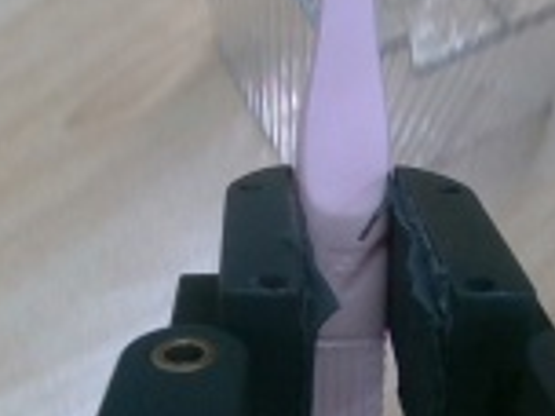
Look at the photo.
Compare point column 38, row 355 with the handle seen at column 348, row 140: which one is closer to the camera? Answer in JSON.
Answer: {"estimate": "handle seen at column 348, row 140"}
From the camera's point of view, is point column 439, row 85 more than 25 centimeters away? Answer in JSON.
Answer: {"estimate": false}
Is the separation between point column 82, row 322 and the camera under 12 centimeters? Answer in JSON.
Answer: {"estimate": false}
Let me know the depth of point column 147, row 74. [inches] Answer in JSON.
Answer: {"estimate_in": 11.0}
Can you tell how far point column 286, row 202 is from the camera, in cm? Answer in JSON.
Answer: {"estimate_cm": 9.6}
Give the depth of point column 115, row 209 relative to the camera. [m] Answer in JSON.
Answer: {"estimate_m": 0.261}
